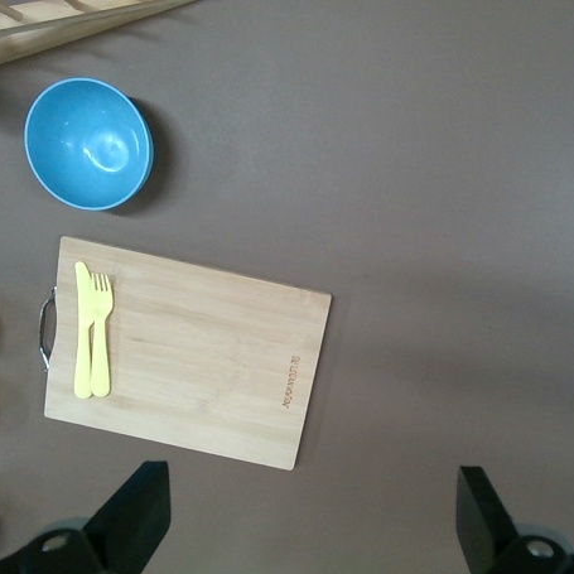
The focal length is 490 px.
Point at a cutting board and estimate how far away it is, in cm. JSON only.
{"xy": [212, 347], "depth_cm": 60.3}
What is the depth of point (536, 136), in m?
0.561
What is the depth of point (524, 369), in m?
0.620
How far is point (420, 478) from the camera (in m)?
0.653
